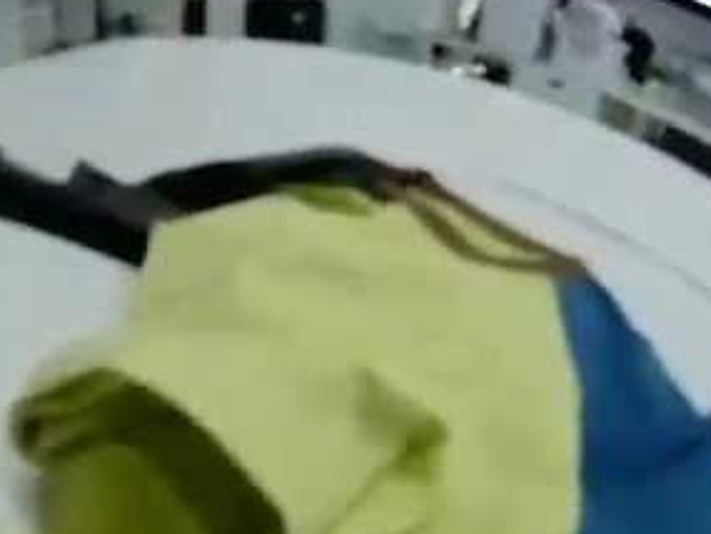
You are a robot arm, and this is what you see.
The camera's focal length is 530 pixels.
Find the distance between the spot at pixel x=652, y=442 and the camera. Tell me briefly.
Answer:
It's roughly 7.5 inches from the lens.
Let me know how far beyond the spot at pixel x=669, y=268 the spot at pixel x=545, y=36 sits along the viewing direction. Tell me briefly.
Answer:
Roughly 72.5 inches farther from the camera.
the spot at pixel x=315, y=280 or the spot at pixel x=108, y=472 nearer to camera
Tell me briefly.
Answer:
The spot at pixel x=108, y=472, by the look of it.
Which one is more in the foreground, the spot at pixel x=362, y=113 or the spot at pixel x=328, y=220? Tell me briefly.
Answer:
It looks like the spot at pixel x=328, y=220 is nearer.
